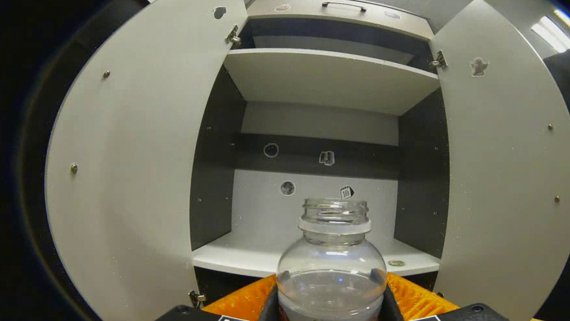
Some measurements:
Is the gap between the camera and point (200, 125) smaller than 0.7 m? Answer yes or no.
yes

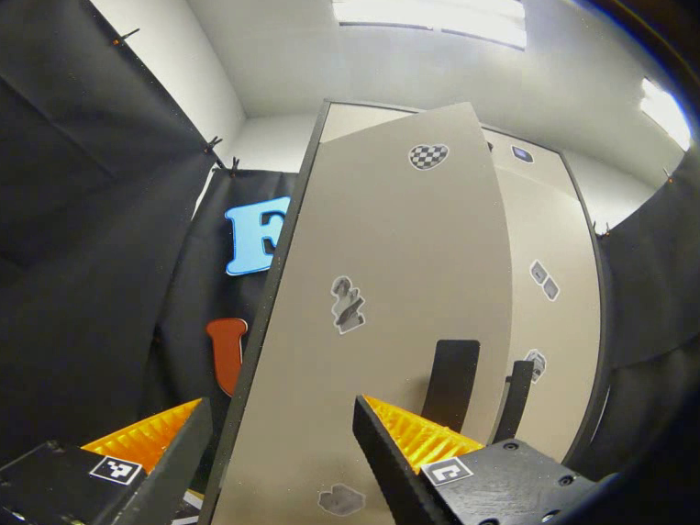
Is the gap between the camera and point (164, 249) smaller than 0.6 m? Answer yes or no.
no

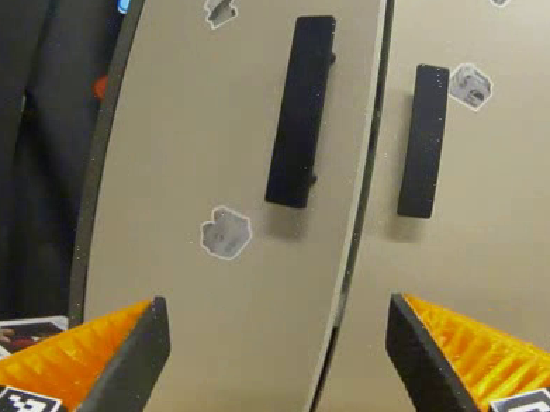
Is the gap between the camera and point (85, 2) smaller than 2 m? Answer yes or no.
yes

